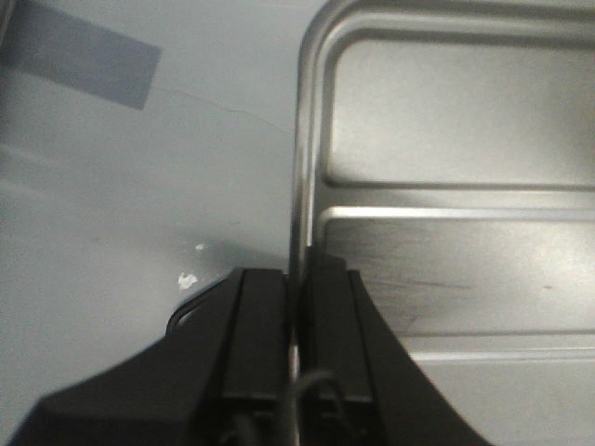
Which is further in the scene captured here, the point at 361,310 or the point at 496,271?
the point at 496,271

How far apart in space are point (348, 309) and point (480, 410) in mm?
90

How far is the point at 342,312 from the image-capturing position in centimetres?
9.2

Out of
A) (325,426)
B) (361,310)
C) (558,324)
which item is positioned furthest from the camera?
(558,324)

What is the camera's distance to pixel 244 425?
72 mm

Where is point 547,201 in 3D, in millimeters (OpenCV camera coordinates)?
(76, 0, 136)

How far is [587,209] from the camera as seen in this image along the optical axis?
14.1 centimetres

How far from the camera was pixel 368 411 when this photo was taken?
2.67 inches

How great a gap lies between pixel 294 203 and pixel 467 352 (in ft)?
0.253

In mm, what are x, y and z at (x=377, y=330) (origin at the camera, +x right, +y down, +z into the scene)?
(17, 24, 88)

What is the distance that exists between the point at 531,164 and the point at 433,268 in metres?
0.041

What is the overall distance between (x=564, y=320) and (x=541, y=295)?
0.012m

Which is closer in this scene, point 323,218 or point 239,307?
point 239,307

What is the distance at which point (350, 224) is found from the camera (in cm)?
13.2

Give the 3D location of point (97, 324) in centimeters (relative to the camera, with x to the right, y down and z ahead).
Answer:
(-38.6, 24.8, 94.1)

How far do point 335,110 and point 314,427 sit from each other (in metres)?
0.081

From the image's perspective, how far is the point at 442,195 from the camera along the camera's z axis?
13.1 centimetres

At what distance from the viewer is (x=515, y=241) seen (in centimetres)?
14.1

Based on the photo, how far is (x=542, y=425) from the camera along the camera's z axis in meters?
0.155

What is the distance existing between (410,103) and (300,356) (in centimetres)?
7.2

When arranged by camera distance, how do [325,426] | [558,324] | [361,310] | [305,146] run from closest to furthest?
[325,426] < [361,310] < [305,146] < [558,324]

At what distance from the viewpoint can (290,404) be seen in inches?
2.89
